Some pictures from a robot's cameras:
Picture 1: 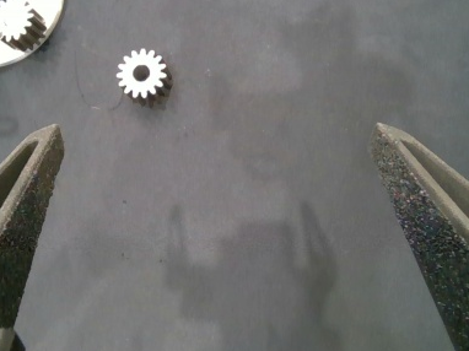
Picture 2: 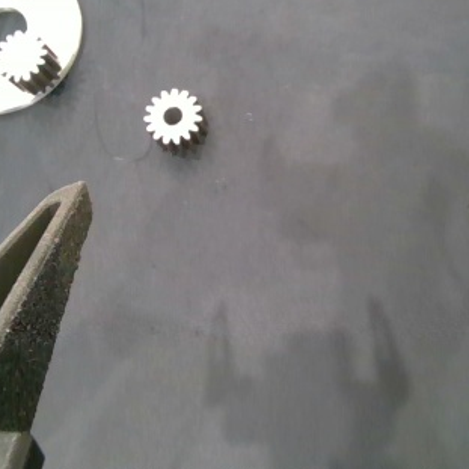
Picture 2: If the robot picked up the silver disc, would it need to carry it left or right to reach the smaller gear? right
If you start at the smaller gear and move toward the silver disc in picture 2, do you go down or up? up
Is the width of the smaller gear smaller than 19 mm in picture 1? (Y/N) N.
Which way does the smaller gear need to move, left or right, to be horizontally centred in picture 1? right
